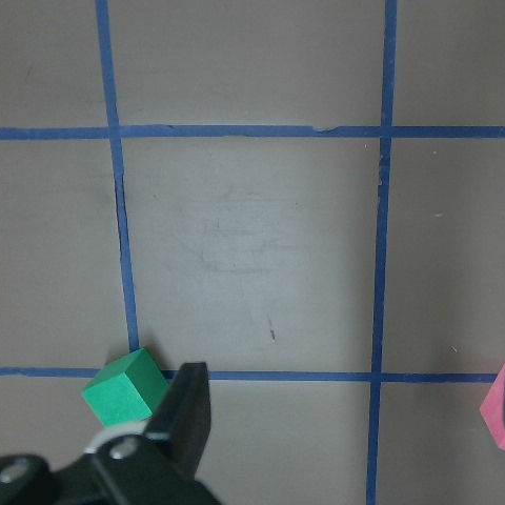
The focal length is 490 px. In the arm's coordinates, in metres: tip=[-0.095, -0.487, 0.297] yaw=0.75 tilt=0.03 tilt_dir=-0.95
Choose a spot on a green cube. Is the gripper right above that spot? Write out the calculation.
Green cube: pixel (128, 388)
Where the gripper would land: (341, 217)
Offset right in the picture ≈ -0.192 m
Offset up in the picture ≈ -0.141 m
Picture right, in the arm's axes = (cos(yaw), sin(yaw)) = (cos(0.75), sin(0.75)) = (0.732, 0.682)
Picture up, in the arm's axes = (-sin(yaw), cos(yaw)) = (-0.682, 0.732)
Move = offset right × picture right + offset up × picture up = -0.192 × (0.732, 0.682) + (-0.141) × (-0.682, 0.732) = (-0.044, -0.234) m
New position = tip + move = (-0.095, -0.487) + (-0.044, -0.234) = (-0.139, -0.721) m
Length of the move = √((-0.044)² + (-0.234)²) = 0.238 m
Lined up (within 0.02 m)? 0.238 ≥ 0.02, so no
